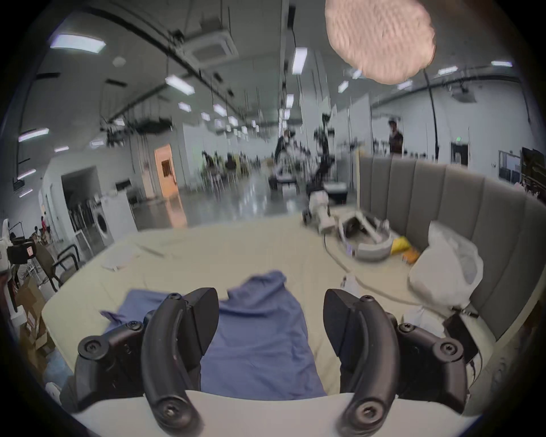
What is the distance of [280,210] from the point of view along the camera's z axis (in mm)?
2707

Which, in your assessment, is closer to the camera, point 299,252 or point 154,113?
point 299,252

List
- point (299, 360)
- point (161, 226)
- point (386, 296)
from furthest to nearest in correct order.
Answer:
point (161, 226)
point (386, 296)
point (299, 360)

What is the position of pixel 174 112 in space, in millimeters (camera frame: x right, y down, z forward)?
(-4490, -4828, 5380)

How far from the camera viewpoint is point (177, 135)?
229.70 inches

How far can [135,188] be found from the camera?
557.8 centimetres

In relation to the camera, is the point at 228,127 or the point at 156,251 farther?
the point at 228,127

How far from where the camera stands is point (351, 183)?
3.298 m

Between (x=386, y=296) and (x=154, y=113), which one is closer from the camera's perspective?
(x=386, y=296)

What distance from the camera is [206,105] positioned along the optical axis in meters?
5.734

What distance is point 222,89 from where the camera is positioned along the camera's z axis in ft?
18.505

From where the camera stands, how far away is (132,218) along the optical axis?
2.183 meters

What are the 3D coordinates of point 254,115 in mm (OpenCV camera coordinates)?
(-832, -4740, 6401)

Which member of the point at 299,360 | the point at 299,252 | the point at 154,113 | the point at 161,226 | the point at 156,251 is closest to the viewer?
the point at 299,360

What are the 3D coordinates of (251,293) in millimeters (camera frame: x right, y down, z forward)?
(-63, 218, 437)

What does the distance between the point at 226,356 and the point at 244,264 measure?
36.8cm

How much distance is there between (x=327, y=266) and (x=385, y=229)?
322 millimetres

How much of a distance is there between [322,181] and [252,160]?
200.90 inches

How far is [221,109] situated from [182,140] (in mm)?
2252

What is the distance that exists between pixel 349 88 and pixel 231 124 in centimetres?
584.4

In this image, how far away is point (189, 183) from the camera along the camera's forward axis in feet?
21.661

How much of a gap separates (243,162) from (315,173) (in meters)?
5.076

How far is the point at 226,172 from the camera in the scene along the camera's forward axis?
6.223m
